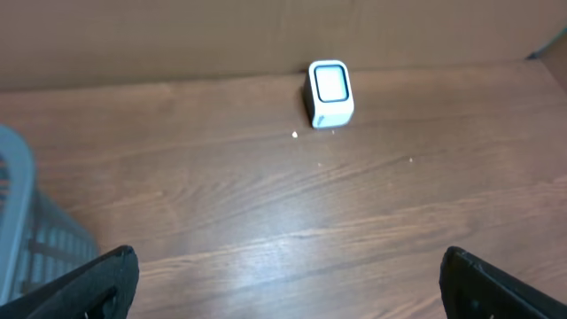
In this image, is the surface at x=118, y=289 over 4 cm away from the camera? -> Yep.
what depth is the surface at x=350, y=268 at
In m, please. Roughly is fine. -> 0.53 m.
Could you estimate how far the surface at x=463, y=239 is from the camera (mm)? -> 589 mm.
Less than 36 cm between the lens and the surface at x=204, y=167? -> Nope.
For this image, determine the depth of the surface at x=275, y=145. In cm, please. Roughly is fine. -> 61 cm.
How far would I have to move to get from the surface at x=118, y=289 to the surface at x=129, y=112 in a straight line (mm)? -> 586 mm.
